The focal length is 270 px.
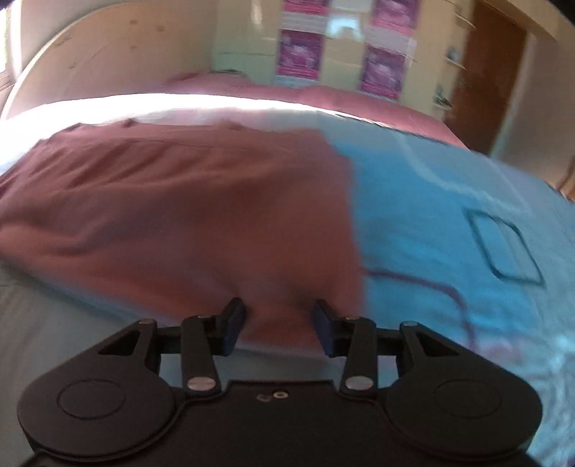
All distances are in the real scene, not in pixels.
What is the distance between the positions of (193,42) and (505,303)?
239.2cm

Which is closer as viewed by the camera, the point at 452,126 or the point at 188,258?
the point at 188,258

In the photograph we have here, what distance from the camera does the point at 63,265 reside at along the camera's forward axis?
14.5 centimetres

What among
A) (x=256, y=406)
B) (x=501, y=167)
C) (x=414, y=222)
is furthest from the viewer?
(x=501, y=167)

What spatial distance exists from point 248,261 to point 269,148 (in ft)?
0.461

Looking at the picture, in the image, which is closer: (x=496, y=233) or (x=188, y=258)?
(x=188, y=258)

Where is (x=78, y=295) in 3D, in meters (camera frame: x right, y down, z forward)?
(-0.147, 0.035, 0.146)

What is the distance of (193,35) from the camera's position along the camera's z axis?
1.552 m

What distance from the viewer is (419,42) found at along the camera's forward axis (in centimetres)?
169.4

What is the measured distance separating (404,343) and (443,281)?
0.583 ft

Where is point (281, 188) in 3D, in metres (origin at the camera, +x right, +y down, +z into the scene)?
(-0.003, -0.045, 0.208)

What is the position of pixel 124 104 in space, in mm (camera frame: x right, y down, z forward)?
(-370, -325, 472)

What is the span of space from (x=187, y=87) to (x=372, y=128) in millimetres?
1485

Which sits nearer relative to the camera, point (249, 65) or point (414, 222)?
point (414, 222)

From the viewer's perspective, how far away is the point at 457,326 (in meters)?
0.185

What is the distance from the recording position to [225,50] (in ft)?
6.637

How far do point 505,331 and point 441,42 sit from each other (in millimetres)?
2745

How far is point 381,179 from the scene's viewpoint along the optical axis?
33.1cm

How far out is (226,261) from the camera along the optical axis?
0.164 meters

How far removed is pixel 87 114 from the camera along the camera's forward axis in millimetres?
438

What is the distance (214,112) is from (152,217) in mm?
346

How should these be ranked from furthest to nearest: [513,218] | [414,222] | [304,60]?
1. [304,60]
2. [513,218]
3. [414,222]

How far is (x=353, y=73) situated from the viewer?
205.1cm
